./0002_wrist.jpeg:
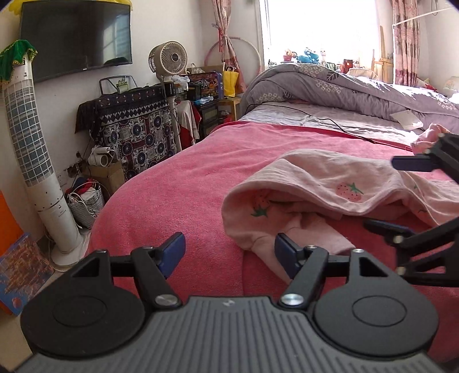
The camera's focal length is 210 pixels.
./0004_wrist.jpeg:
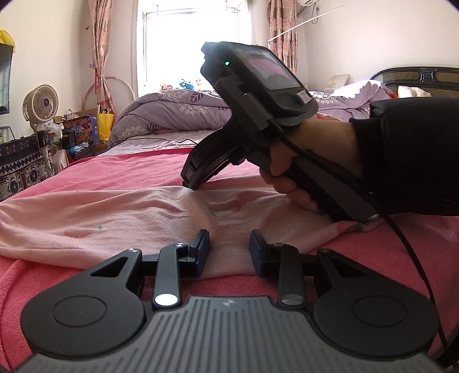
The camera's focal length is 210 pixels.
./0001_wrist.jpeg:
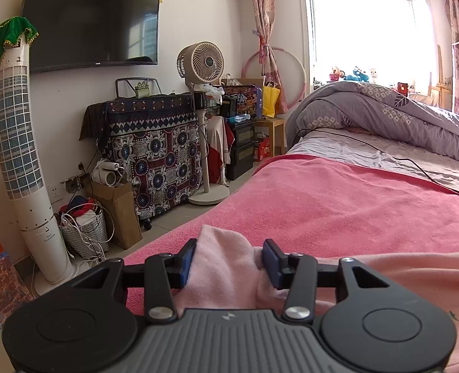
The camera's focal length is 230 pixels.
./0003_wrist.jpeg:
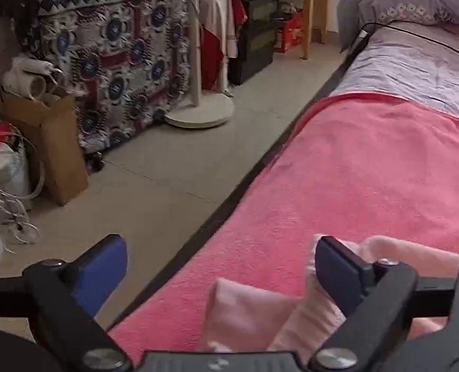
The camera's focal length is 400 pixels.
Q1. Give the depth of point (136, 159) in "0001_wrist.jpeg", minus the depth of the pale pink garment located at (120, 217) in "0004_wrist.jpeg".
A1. 37.1 in

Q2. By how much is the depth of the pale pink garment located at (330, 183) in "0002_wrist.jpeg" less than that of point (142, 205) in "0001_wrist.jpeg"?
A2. 38.8 in

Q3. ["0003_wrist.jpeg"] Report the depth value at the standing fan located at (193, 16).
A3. 54.1 in

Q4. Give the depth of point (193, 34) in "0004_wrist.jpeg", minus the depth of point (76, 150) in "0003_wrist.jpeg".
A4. 60.5 in

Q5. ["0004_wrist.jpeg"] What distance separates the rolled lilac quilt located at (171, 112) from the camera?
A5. 40.4 in

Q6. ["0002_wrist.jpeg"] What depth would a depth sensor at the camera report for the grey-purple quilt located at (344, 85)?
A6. 36.5 in

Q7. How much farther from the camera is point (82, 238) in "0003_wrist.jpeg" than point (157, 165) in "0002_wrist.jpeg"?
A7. 27.2 in

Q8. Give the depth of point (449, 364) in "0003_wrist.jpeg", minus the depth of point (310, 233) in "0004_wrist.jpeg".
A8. -3.7 in

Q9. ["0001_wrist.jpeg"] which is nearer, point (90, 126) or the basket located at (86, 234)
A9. The basket located at (86, 234)

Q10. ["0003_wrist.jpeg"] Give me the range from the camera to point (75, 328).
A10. 2.8 in

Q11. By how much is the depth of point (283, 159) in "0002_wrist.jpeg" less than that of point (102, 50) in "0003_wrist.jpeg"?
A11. 35.9 in

